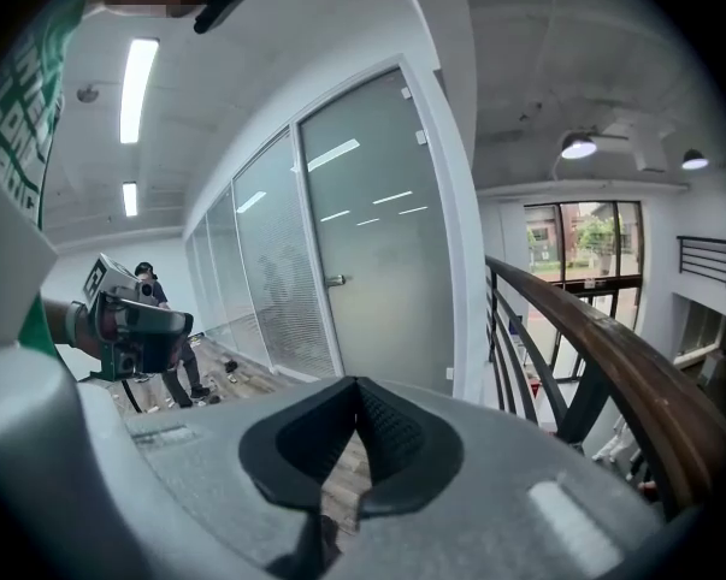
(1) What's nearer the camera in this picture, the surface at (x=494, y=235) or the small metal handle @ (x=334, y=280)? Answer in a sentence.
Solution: Of the two, the surface at (x=494, y=235) and the small metal handle @ (x=334, y=280), the one nearest the camera is the small metal handle @ (x=334, y=280).
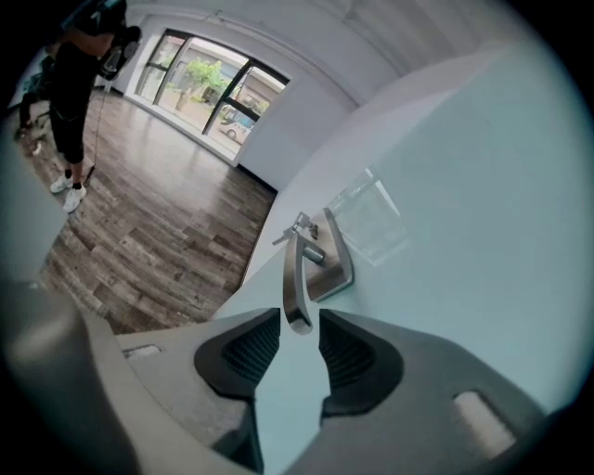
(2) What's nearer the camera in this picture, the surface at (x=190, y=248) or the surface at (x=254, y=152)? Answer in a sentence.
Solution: Of the two, the surface at (x=190, y=248) and the surface at (x=254, y=152), the one nearest the camera is the surface at (x=190, y=248).
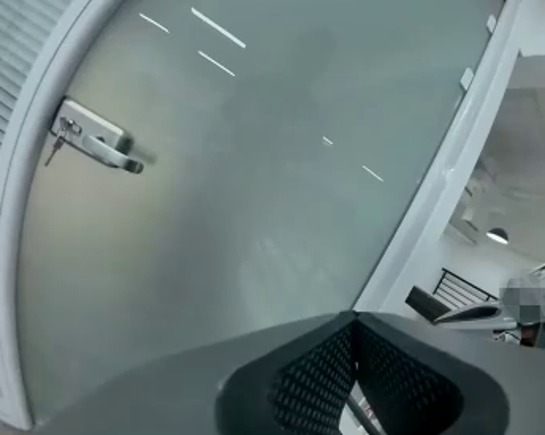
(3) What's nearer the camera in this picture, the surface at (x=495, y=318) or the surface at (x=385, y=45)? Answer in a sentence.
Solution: Of the two, the surface at (x=495, y=318) and the surface at (x=385, y=45), the one nearest the camera is the surface at (x=495, y=318).
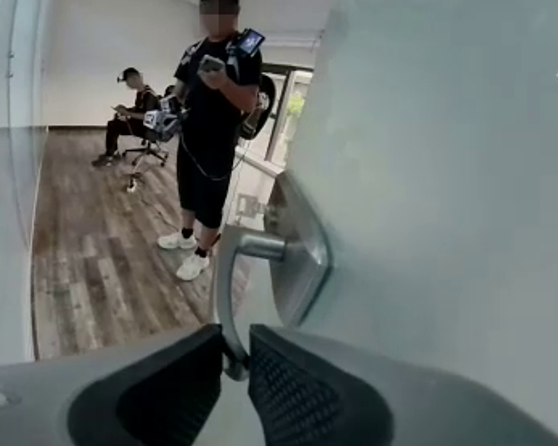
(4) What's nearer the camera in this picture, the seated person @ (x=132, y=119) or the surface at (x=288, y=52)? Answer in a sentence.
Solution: Of the two, the seated person @ (x=132, y=119) and the surface at (x=288, y=52), the one nearest the camera is the seated person @ (x=132, y=119).
